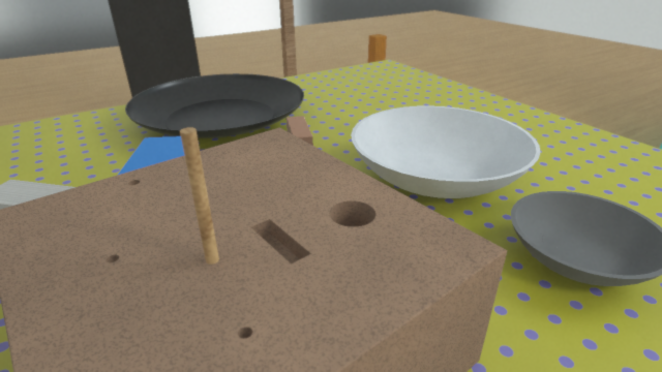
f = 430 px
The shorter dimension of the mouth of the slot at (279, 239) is 0.010 m.
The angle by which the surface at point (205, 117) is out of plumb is 90 degrees.
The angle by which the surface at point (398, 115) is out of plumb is 28 degrees.
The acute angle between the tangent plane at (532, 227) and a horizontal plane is 42 degrees.
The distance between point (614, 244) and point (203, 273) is 0.266 m.
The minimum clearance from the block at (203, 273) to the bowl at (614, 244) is 0.071 m.
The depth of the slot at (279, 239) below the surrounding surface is 0.009 m.
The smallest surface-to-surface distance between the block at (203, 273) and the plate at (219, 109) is 0.123 m.
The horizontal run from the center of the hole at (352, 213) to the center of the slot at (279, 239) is 0.038 m.
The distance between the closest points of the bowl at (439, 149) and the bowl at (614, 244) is 0.015 m.
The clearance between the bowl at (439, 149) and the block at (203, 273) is 0.059 m.
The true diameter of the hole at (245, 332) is 0.005 m.
